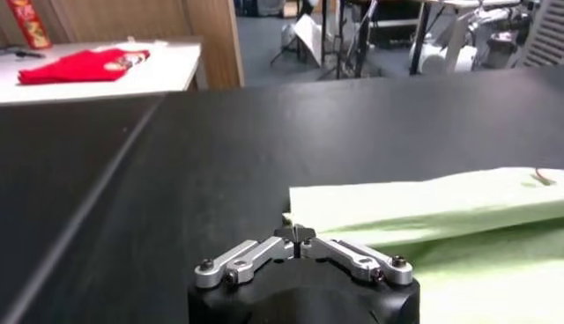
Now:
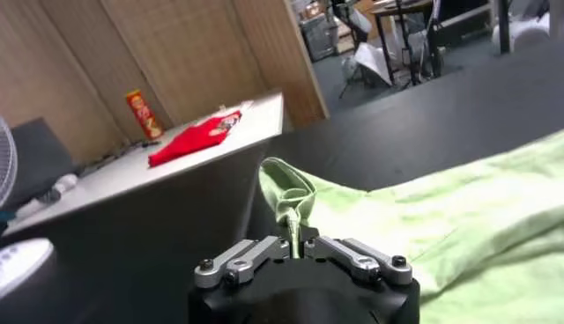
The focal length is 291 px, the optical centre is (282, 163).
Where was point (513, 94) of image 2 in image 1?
[373, 115]
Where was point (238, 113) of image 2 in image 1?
[146, 52]
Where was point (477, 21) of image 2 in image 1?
[405, 31]
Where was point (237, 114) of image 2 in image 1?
[144, 53]
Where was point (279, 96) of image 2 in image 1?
[197, 47]
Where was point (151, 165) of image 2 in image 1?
[21, 83]
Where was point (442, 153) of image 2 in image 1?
[302, 151]
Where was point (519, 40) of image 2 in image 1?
[427, 62]
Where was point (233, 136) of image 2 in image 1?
[132, 77]
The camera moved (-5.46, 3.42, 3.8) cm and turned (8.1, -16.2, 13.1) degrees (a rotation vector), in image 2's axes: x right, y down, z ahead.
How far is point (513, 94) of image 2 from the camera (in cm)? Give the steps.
Match in image 1: (373, 115)
Lens distortion: small
Corrected for the turn = (373, 115) rotated by (-8.1, 16.2, -13.1) degrees = (460, 121)
Parallax in x = 460 − 513 = -53 px
Pixels from centre = 460 − 282 = 178 px
Depth = (focal length × move right − pixels from centre × move ahead) ÷ parallax = (291 × (-5.46) − 178 × 3.8) ÷ (-53) = (-1588.86 − 676.4) ÷ (-53) = -2265.26 ÷ (-53) = 42.7 cm
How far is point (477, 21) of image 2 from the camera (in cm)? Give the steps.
Match in image 1: (405, 31)
Lens distortion: small
Corrected for the turn = (405, 31) rotated by (-8.1, 16.2, -13.1) degrees = (470, 25)
Parallax in x = 470 − 477 = -7 px, too small to triangulate
Estimated depth ≈ 327.1 cm
